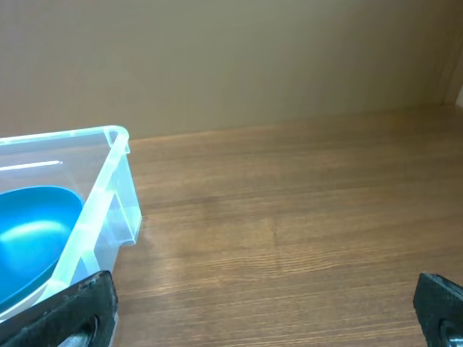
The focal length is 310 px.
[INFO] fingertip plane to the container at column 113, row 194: 23.1cm.
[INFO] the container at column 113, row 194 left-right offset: Left by 17.8cm.
